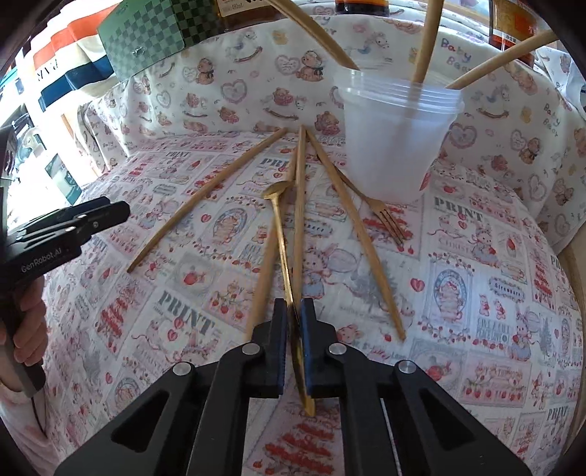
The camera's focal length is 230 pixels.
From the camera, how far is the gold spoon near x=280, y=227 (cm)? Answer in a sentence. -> Relative to the camera, the gold spoon near x=280, y=227 sits at a depth of 16.6 cm.
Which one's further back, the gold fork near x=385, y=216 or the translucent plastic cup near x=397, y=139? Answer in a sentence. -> In this photo, of the gold fork near x=385, y=216 and the translucent plastic cup near x=397, y=139, the more distant one is the gold fork.
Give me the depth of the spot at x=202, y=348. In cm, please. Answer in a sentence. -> The spot at x=202, y=348 is at a depth of 12.4 cm.
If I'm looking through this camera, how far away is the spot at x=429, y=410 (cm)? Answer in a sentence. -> Along the camera's viewing axis, the spot at x=429, y=410 is 4.9 cm out.
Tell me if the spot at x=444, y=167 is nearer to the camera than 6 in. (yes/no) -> No.
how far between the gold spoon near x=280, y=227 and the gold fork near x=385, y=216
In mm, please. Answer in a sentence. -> Going straight from the gold spoon near x=280, y=227 to the gold fork near x=385, y=216 covers 81 mm.
